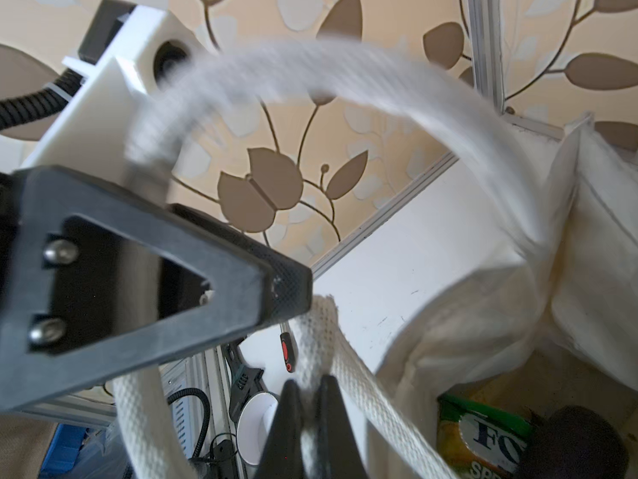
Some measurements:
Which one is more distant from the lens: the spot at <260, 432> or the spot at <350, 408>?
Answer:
the spot at <260, 432>
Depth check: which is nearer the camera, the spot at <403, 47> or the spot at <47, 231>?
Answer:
the spot at <47, 231>
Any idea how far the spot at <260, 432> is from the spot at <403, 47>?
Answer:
627 millimeters
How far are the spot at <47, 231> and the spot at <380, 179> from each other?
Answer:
579 millimeters
